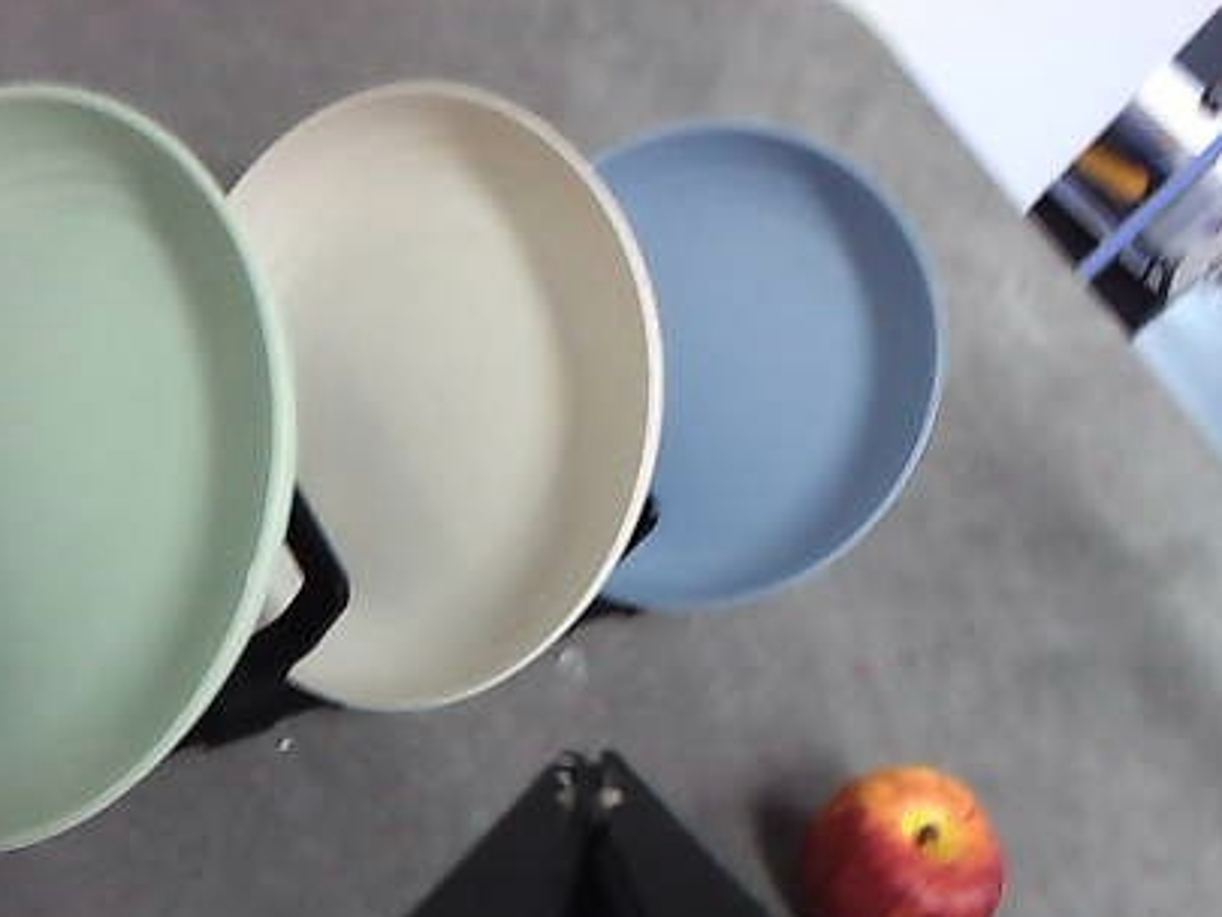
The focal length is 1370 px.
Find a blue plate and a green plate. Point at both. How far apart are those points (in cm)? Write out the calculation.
Blue plate: pixel (789, 272), depth ≈ 53.5 cm
Green plate: pixel (10, 354), depth ≈ 38.2 cm
Gap in the image plane ≈ 24.4 cm
Depth gap = 53.5 - 38.2 = 15.3 cm
Distance = √(gap in the image plane² + depth gap²) = √(24.4² + 15.3²) = 28.8 cm
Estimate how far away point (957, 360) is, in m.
0.83
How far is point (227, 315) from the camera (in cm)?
34.8
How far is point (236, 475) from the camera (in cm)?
34.1
